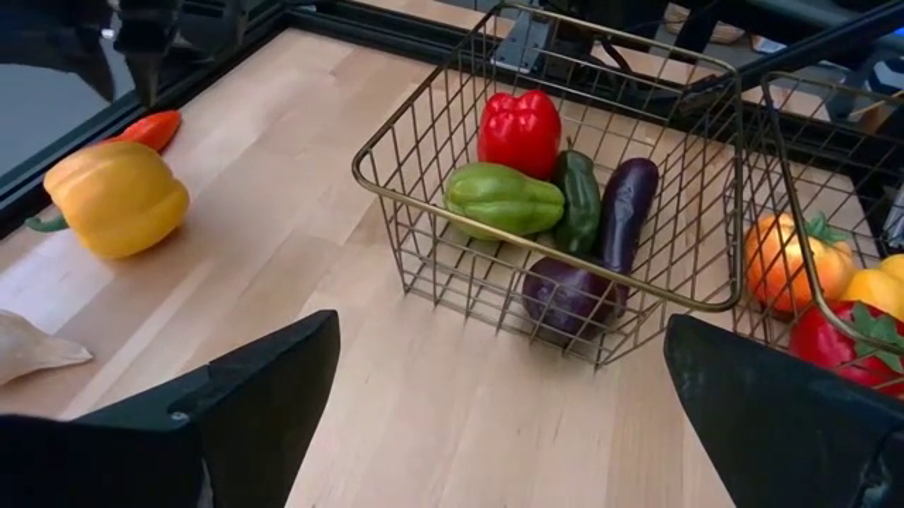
Of the two objects the yellow pepper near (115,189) and the green vegetable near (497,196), the closer one to the fingertips is the green vegetable.
Looking at the image, the green vegetable is positioned relative to the white garlic bulb in this vertical direction: up.
Left/right direction to push the white garlic bulb to the green vegetable: right.
